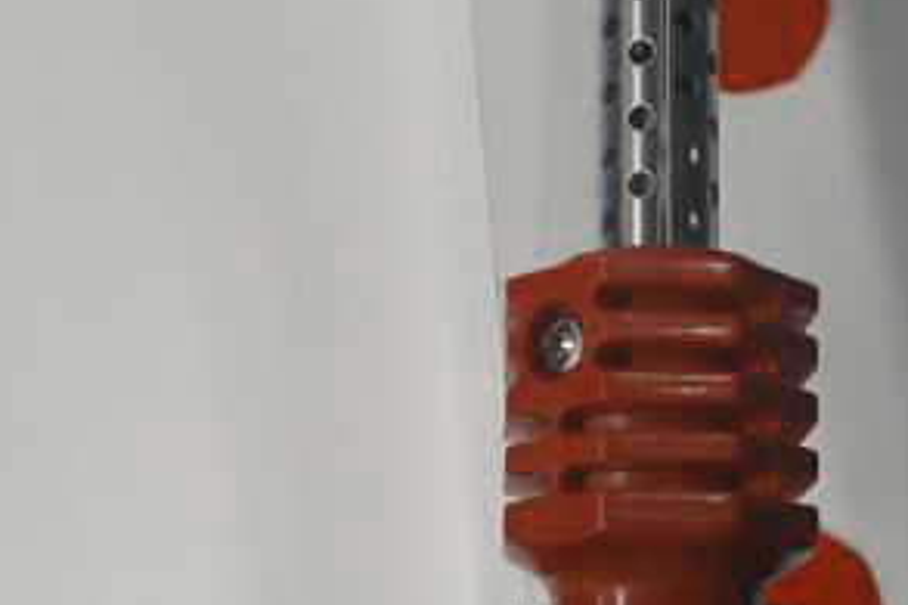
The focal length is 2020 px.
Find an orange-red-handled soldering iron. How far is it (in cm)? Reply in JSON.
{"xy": [658, 448], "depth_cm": 14.4}
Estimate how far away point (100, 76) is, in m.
0.214
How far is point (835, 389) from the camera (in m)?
0.202
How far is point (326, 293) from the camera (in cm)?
21.7
